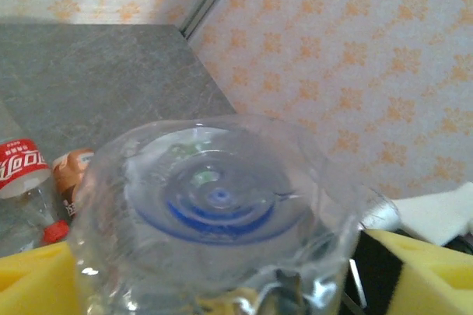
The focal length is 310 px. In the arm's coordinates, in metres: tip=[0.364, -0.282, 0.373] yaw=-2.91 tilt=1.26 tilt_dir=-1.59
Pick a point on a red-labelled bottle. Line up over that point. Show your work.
Red-labelled bottle: at (10, 166)
Where the gripper would land: below the picture
Offset right in the picture: about -0.083 m
Offset up in the picture: about 0.161 m
Picture right, in the arm's axes = (cos(yaw), sin(yaw)) = (cos(-2.91), sin(-2.91)) = (-0.973, -0.230)
Picture up, in the arm's axes = (-sin(yaw), cos(yaw)) = (0.230, -0.973)
Move = offset right * picture right + offset up * picture up = -0.083 * (-0.973, -0.230) + 0.161 * (0.230, -0.973) = (0.118, -0.138) m
Target = tip + move = (0.364, -0.282) + (0.118, -0.138) = (0.482, -0.420) m
Length of the move = sqrt(0.118^2 + (-0.138)^2) = 0.182 m
Lined up before moving (within 0.02 m)? 0.182 >= 0.02, so no
